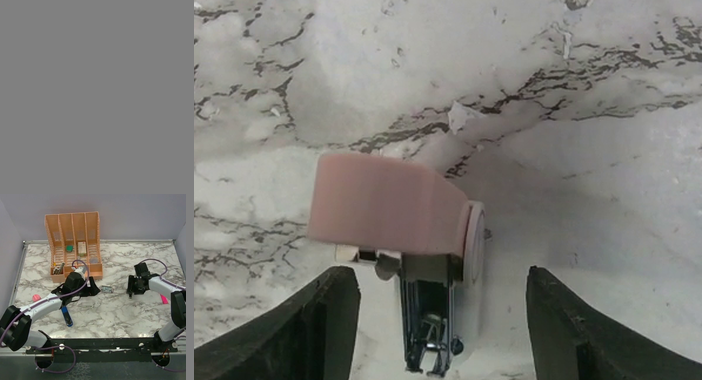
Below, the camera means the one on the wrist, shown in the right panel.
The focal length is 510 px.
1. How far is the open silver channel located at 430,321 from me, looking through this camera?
About 0.153 m from the camera.
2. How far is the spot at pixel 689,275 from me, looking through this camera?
About 0.149 m from the camera.
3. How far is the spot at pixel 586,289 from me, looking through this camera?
About 0.159 m from the camera.
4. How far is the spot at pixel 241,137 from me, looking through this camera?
About 0.162 m from the camera.
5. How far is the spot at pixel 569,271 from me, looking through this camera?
About 0.157 m from the camera.
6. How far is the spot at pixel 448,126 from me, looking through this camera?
About 0.146 m from the camera.
